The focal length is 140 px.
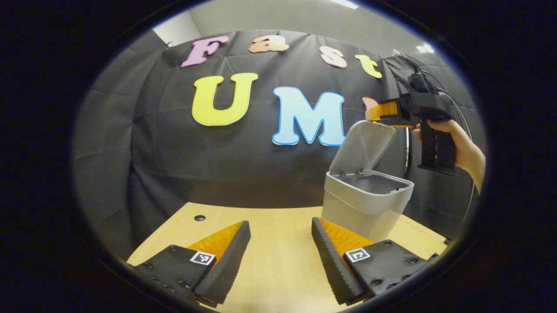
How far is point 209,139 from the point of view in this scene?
2.049ft

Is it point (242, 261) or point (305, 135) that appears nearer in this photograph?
point (242, 261)

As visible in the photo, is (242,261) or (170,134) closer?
(242,261)

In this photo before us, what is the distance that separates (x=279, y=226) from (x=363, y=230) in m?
0.39

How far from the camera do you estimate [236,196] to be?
0.68m

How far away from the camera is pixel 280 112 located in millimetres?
647

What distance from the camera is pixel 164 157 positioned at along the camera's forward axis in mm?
600

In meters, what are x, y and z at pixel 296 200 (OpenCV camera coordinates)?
(0.112, 0.242, 0.722)

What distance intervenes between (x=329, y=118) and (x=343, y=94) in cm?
22.2

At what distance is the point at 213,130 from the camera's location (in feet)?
2.04

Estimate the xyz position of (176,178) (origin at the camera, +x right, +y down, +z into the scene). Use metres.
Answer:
(-0.562, 0.114, 0.628)

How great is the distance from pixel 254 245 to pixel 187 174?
52.4 cm

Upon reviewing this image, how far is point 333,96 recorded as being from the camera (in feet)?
2.11

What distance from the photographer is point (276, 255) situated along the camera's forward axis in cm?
36.3

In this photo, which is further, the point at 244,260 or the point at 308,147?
the point at 308,147

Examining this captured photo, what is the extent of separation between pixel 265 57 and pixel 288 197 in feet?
3.01

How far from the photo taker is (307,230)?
51.2cm

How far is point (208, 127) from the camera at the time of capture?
0.61m

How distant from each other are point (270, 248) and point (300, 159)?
48.2 centimetres

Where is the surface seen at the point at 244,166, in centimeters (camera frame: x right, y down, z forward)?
(-15.6, 3.2, 66.5)

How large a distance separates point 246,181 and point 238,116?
367mm
